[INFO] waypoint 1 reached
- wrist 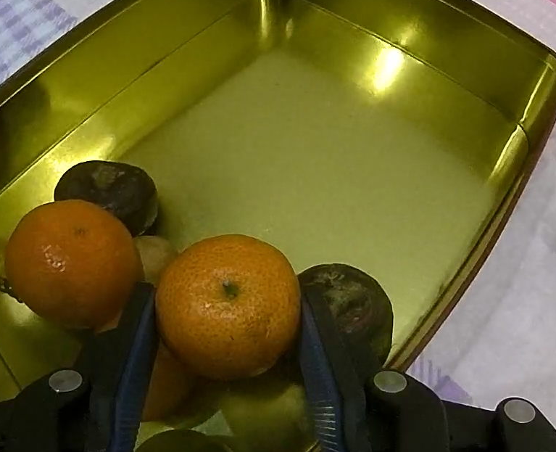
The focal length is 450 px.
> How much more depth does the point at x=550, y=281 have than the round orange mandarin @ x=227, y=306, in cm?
5.5 cm
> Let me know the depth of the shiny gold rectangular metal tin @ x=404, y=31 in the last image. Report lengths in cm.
20.0 cm
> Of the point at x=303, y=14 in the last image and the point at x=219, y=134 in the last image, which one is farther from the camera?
the point at x=303, y=14 in the last image
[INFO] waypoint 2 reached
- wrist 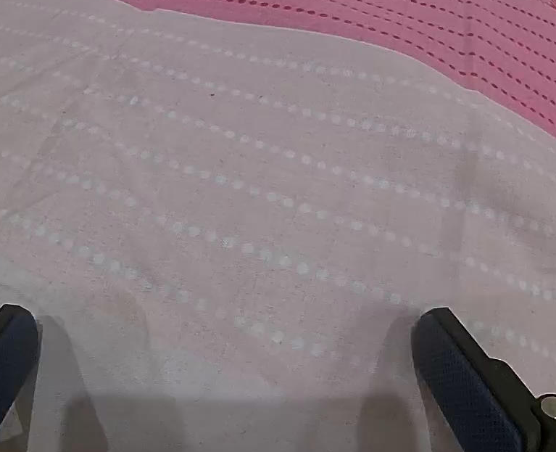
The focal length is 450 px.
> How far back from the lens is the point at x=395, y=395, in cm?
10.5 cm
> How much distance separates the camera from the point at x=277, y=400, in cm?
10.3 cm
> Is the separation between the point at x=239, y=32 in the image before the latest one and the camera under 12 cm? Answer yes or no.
no
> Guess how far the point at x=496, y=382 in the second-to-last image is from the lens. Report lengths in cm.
14.3 cm
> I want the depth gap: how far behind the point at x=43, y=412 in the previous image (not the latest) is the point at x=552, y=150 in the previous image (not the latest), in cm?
11.9 cm
